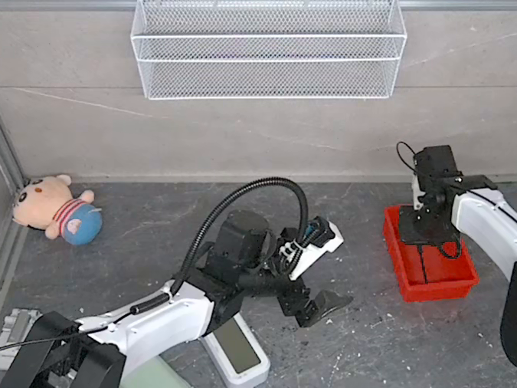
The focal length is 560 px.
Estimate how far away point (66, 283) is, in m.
1.064
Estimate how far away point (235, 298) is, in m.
0.705
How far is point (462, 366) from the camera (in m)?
0.955
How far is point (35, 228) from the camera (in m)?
1.109
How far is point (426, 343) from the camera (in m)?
0.986
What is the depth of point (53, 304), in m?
1.035
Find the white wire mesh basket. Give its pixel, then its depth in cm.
(181, 55), 90.2 cm
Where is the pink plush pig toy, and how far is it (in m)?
(50, 205), 1.090 m
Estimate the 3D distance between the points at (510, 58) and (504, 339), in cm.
61.8
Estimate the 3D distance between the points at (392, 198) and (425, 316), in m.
0.290
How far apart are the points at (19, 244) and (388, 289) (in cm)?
74.6
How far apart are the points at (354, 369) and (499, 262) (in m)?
0.348
